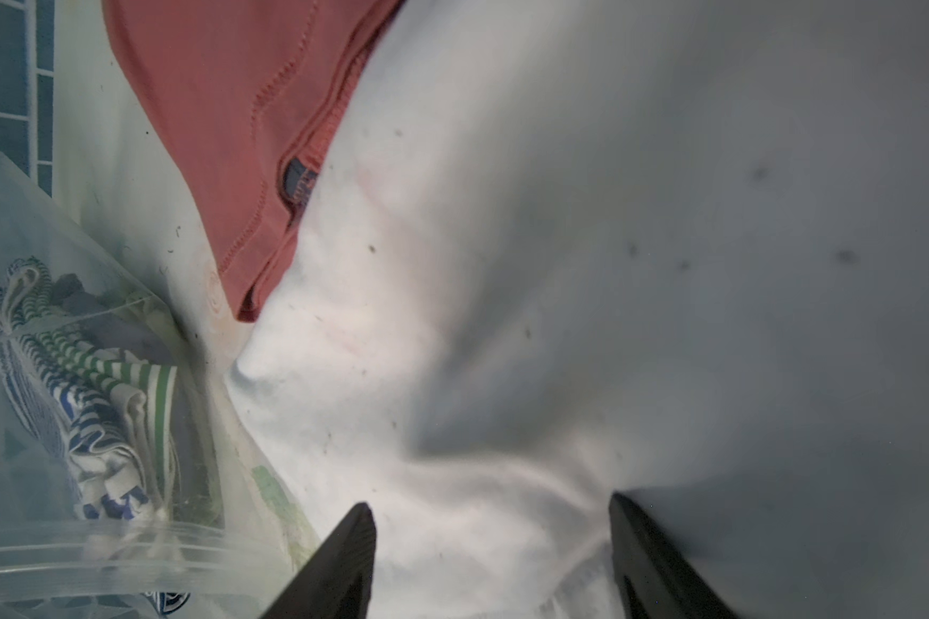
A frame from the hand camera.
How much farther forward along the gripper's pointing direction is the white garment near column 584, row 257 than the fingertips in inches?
0.7 inches
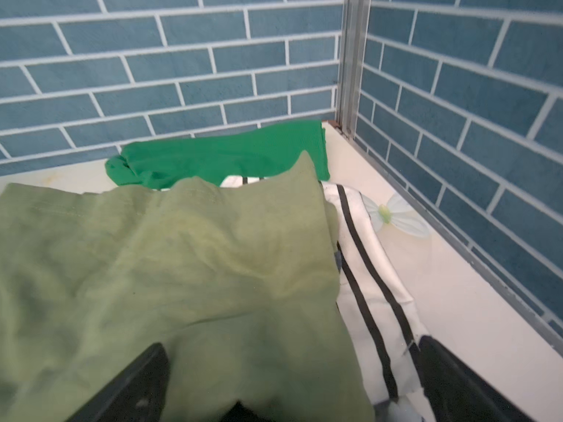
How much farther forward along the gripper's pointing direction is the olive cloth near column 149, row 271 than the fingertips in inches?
2.1 inches
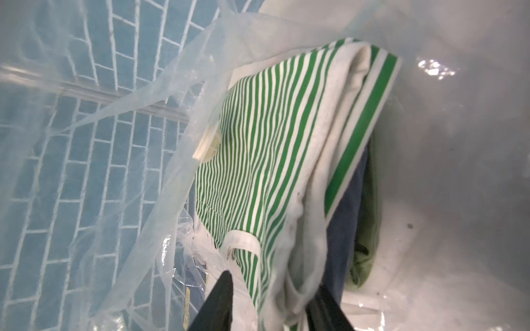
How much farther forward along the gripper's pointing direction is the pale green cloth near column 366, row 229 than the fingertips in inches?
1.5 inches
